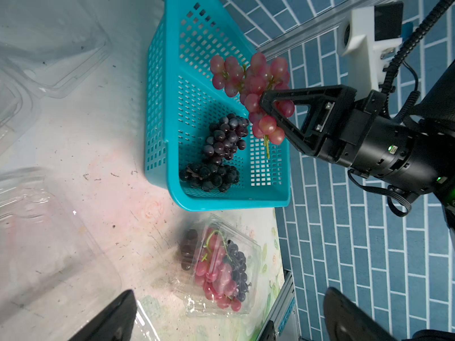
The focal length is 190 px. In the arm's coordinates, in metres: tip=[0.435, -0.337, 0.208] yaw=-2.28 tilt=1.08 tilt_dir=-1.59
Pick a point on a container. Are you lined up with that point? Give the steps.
Container: pixel (219, 259)
Spot straight below the gripper: (81, 247)
Error right in the image ≈ 0.153 m
Error up in the image ≈ -0.034 m
Image right, in the arm's axes = (cos(yaw), sin(yaw)) = (cos(-2.28), sin(-2.28)) = (-0.651, -0.759)
Image up, in the arm's axes = (-sin(yaw), cos(yaw)) = (0.759, -0.651)
Move = error right · image right + error up · image up = 0.153 · (-0.651, -0.759) + (-0.034) · (0.759, -0.651) = (-0.125, -0.094) m
Goal = tip + move = (0.435, -0.337) + (-0.125, -0.094) = (0.310, -0.431) m
Distance to move = √((-0.125)² + (-0.094)²) = 0.156 m
Lined up (within 0.02 m)? 0.156 ≥ 0.02, so no
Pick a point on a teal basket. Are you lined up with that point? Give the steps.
Teal basket: pixel (198, 32)
Spot straight below the gripper: (81, 247)
Error right in the image ≈ 0.092 m
Error up in the image ≈ 0.270 m
Image right, in the arm's axes = (cos(yaw), sin(yaw)) = (cos(-2.28), sin(-2.28)) = (-0.651, -0.759)
Image up, in the arm's axes = (-sin(yaw), cos(yaw)) = (0.759, -0.651)
Move = error right · image right + error up · image up = 0.092 · (-0.651, -0.759) + 0.270 · (0.759, -0.651) = (0.145, -0.246) m
Goal = tip + move = (0.435, -0.337) + (0.145, -0.246) = (0.580, -0.583) m
Distance to move = √(0.145² + (-0.246)²) = 0.286 m
Lined up (within 0.02 m)? 0.286 ≥ 0.02, so no
